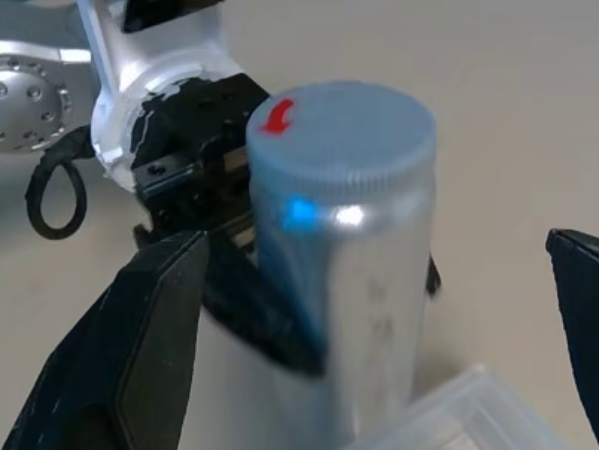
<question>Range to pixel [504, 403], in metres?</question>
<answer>0.288 metres</answer>
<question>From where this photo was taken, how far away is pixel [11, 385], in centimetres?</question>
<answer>32.1 centimetres</answer>
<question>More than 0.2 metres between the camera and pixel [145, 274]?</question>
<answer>no</answer>
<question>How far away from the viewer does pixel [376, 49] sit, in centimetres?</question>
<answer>58.2 centimetres</answer>
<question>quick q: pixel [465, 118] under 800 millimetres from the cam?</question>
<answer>yes</answer>
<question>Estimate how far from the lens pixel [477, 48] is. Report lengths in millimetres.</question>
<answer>572 millimetres</answer>
